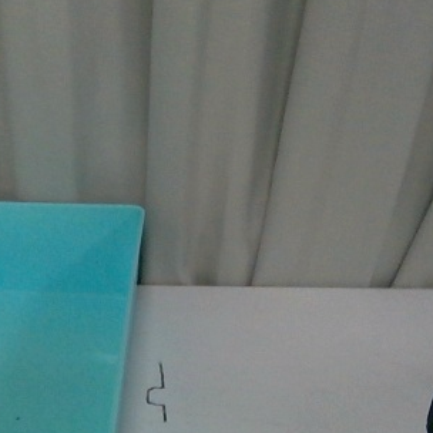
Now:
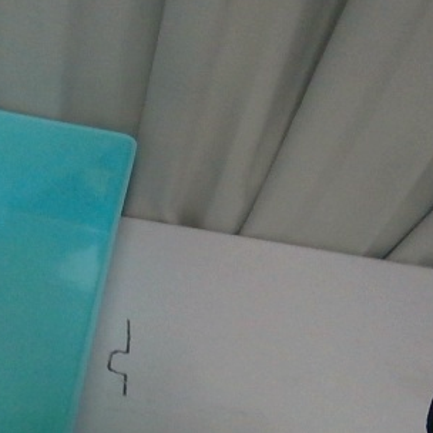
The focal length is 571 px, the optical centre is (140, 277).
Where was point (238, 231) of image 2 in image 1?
[249, 282]
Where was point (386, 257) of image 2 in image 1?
[391, 284]
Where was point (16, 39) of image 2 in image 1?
[33, 142]
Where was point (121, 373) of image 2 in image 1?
[160, 405]
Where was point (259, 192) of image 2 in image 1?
[259, 241]
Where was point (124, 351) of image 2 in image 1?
[160, 387]
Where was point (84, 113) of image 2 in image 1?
[96, 195]
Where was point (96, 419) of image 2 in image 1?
out of view
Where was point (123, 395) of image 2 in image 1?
[164, 421]
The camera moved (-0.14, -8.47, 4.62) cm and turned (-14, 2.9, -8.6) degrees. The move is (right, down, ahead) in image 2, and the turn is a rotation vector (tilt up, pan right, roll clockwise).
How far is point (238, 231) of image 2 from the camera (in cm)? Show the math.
In image 1: (249, 282)
Lens distortion: small
Corrected for the turn = (249, 282) rotated by (14, -2.9, 8.6) degrees = (230, 156)
Shift in y = 156 - 231 = -75 px
Pixels from centre = 156 - 277 = -121 px
Depth = (focal length × move down - pixels from centre × move ahead) / shift = (571 × (-8.47) - (-121) × 4.62) / (-75) = (-4836.37 - (-559.02)) / (-75) = -4277.35 / (-75) = 57.0 cm
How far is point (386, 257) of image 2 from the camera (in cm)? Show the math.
In image 1: (391, 284)
Lens distortion: small
Corrected for the turn = (391, 284) rotated by (14, -2.9, 8.6) degrees = (368, 180)
Shift in y = 180 - 257 = -77 px
Pixels from centre = 180 - 277 = -97 px
Depth = (focal length × move down - pixels from centre × move ahead) / shift = (571 × (-8.47) - (-97) × 4.62) / (-77) = (-4836.37 - (-448.14)) / (-77) = -4388.23 / (-77) = 57.0 cm
